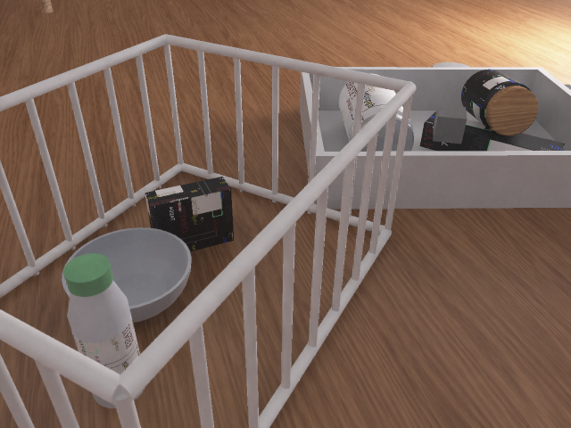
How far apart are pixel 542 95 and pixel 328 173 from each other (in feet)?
2.09

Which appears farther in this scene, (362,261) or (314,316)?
(362,261)

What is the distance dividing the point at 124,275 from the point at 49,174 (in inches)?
4.89

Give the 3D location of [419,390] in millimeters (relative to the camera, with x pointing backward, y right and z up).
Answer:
(-423, 111, -145)

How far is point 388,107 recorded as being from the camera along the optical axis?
0.44 meters

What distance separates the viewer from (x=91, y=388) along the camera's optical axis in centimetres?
21.0

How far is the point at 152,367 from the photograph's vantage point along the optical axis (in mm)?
217

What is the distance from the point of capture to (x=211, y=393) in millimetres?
418

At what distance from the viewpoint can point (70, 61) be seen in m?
1.06

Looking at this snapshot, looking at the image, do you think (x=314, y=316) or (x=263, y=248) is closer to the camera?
(x=263, y=248)

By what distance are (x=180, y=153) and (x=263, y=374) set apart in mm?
354

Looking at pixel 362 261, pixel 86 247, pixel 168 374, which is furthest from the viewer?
pixel 362 261

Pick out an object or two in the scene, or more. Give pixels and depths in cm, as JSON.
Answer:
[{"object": "bowl", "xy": [143, 267], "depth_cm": 52.9}, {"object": "box", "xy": [194, 212], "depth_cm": 53.8}, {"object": "block", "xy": [450, 124], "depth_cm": 68.2}, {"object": "jar", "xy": [500, 102], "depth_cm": 67.8}]

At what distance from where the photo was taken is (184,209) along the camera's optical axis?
53.1 centimetres

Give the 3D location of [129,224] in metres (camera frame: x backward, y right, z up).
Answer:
(-0.605, -0.184, -0.012)

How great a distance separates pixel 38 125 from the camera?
47.9 cm

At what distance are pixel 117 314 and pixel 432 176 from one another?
404mm

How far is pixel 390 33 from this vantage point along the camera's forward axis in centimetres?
126.0
